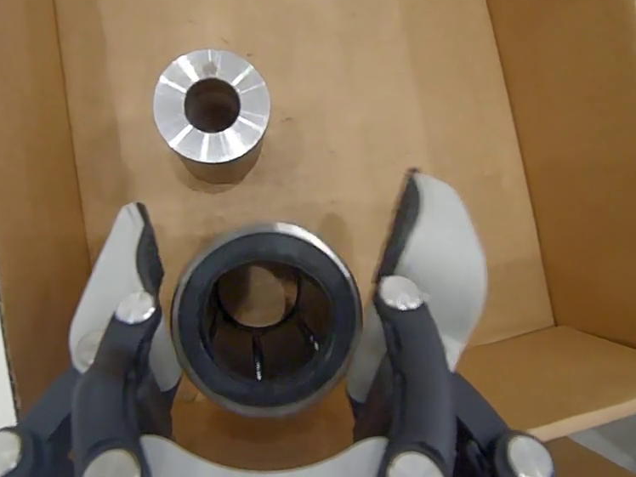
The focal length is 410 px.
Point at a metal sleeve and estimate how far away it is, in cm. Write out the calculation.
Location: (212, 112)
Edges: (154, 95), (265, 132)
Size in pixels = √((265 - 154)² + (132 - 95)²) = 117 px
Physical size ≈ 3.7 cm
Depth = focal length · physical size / size in pixels = 410 · 3.7 / 117 = 13.0 cm
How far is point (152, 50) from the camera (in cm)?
17.8
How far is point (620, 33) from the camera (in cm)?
13.1
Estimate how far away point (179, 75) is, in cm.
13.0
